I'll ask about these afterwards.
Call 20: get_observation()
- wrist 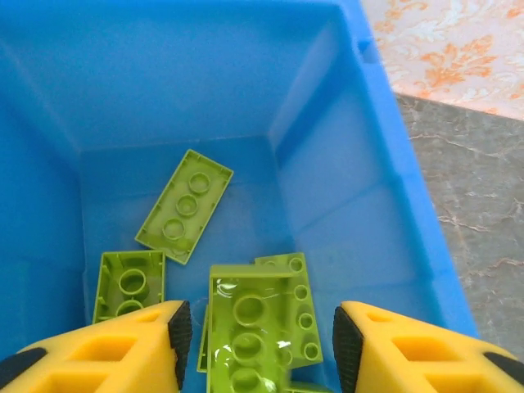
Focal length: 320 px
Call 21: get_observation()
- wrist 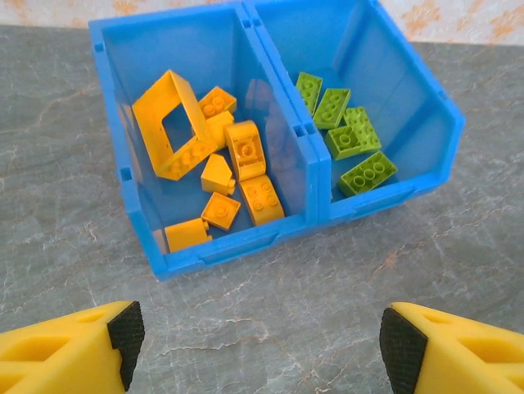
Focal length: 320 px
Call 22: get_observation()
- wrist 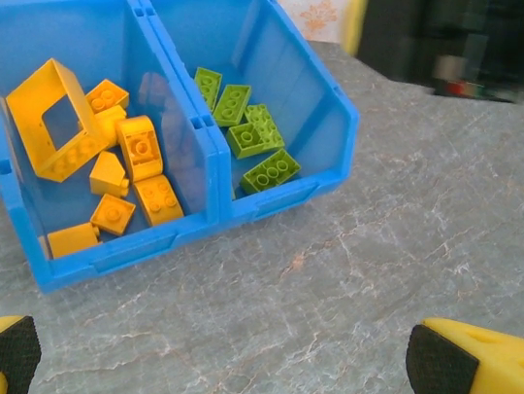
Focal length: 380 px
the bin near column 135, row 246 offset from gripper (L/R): left by 7.0 centimeters
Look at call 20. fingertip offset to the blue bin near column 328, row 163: right by 3.2 centimeters / up by 1.8 centimeters / forward by 8.0 centimeters
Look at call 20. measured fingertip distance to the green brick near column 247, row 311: 8.1 centimeters
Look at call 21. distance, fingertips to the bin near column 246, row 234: 19.5 centimeters
